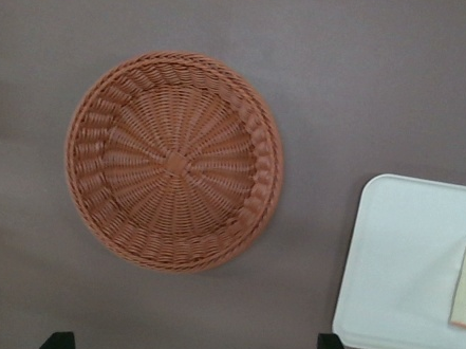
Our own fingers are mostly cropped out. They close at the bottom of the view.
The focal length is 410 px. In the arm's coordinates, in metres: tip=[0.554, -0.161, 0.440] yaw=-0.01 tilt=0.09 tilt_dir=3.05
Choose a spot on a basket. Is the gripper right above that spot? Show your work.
Basket: at (174, 159)
Going straight down, the gripper lands at: (245, 196)
Error right in the picture ≈ -0.101 m
Error up in the picture ≈ 0.053 m
Picture right, in the arm's axes = (cos(yaw), sin(yaw)) = (cos(-0.01), sin(-0.01)) = (1.000, -0.010)
Picture up, in the arm's axes = (-sin(yaw), cos(yaw)) = (0.010, 1.000)
Move = error right × picture right + error up × picture up = -0.101 × (1.000, -0.010) + 0.053 × (0.010, 1.000) = (-0.100, 0.054) m
Target = tip + move = (0.554, -0.161) + (-0.100, 0.054) = (0.454, -0.107) m
Length of the move = √((-0.100)² + 0.054²) = 0.114 m
Lined up (within 0.02 m)? 0.114 ≥ 0.02, so no
